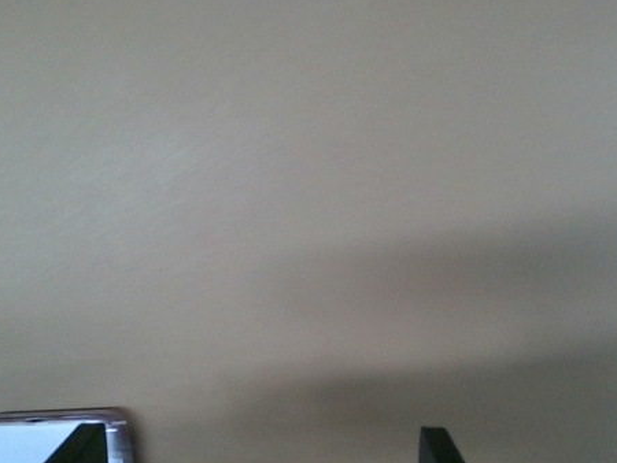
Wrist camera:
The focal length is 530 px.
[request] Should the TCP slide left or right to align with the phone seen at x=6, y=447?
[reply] The answer is left.
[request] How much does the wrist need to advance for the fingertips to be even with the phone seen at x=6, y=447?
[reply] Approximately 2.7 in.
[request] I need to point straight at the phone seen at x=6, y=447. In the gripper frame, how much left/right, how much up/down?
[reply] You'd move 4.8 in left and 1.5 in down.
